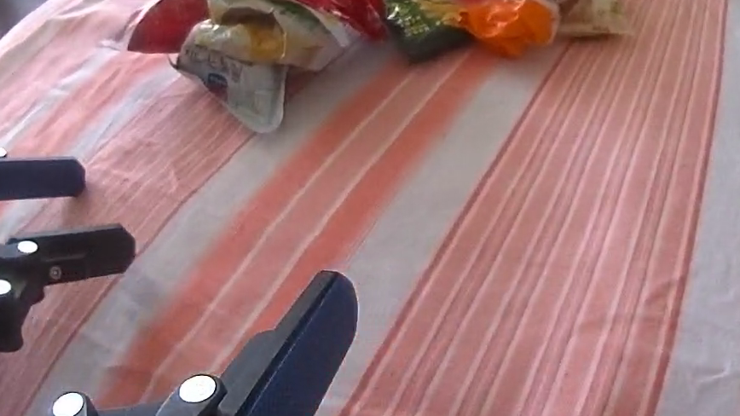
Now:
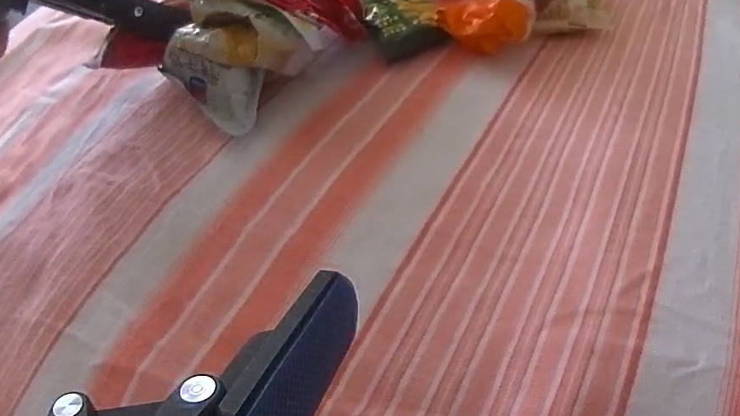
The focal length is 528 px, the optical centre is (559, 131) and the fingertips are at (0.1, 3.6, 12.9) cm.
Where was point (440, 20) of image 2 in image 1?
[463, 22]
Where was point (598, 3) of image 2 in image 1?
[620, 8]
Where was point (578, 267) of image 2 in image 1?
[605, 274]
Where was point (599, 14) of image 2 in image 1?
[621, 18]
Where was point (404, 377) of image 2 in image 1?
[432, 382]
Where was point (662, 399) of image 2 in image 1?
[688, 405]
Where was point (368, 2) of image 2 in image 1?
[390, 1]
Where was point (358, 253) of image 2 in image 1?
[383, 255]
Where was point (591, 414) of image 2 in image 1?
out of view
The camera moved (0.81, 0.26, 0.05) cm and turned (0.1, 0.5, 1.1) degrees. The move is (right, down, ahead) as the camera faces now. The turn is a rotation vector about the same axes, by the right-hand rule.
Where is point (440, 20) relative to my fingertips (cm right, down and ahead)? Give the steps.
Same point in image 1: (463, 22)
Lens distortion: too large to triangulate
Depth by eye ≈ 24.9 cm
Right of the camera ≈ -5.8 cm
Down from the camera ≈ -5.4 cm
From the fingertips = (right, down, depth) - fingertips = (-5.8, -5.4, 24.9) - (0.1, 3.6, 12.9) = (-5.9, -9.0, 12.0) cm
Between the fingers? no
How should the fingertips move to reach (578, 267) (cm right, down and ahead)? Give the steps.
Same point in image 1: (605, 274)
Lens distortion: small
Without the rotation = (605, 274) rotated by (-0.1, -0.5, -1.1) degrees = (603, 274)
Shift in x = 603 - 578 = 25 px
Pixels from centre = 603 - 559 = 44 px
Depth = (focal length × move right - pixels from centre × move ahead) / shift = (528 × 0.81 - 44 × 0.05) / 25 = (427.68 - 2.2) / 25 = 425.48 / 25 = 17.0 cm
Right of the camera = (x - centre x) × depth / focal length = (578 - 559) × 17.0 / 528 = 0.6 cm
Down from the camera = (y - centre y) × depth / focal length = (267 - 131) × 17.0 / 528 = 4.4 cm
From the fingertips = (right, down, depth) - fingertips = (0.6, 4.4, 17.0) - (0.1, 3.6, 12.9) = (0.5, 0.8, 4.1) cm
Between the fingers? no
